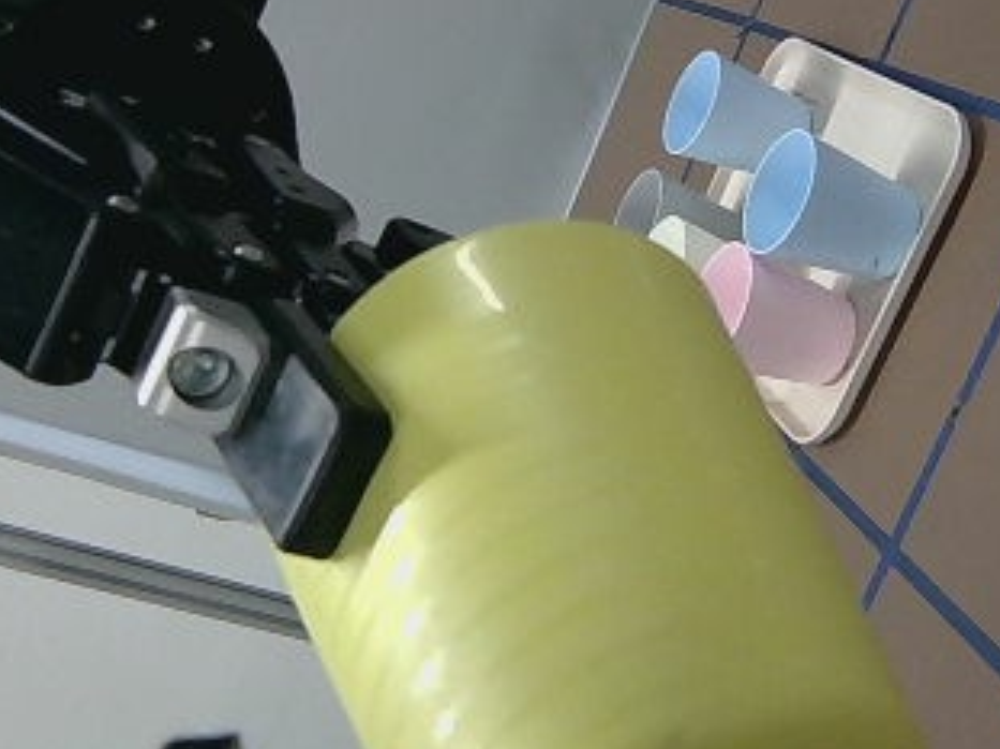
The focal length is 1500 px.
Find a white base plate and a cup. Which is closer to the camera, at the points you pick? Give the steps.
White base plate: pixel (911, 136), depth ≈ 91.2 cm
Cup: pixel (725, 114), depth ≈ 100.8 cm
Depths: 91.2 < 100.8
Answer: white base plate
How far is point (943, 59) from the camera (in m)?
0.914
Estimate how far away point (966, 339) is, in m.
0.800
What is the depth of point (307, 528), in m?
0.189
